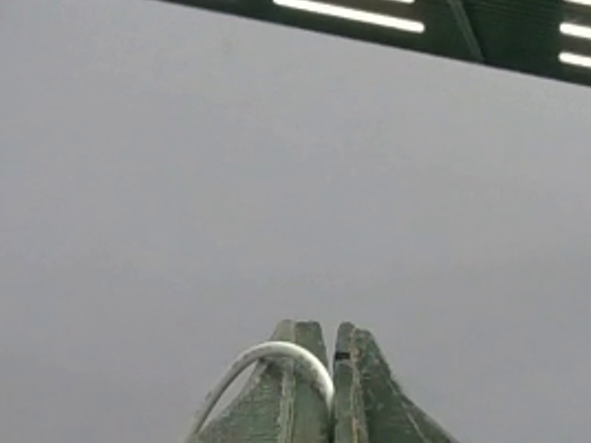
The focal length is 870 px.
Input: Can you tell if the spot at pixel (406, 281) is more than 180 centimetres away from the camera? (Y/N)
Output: N
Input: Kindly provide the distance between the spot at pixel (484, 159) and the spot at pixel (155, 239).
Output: 36.0 centimetres
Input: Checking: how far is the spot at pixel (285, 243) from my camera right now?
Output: 90.4 centimetres
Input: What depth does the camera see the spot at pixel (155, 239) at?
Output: 94.6 centimetres
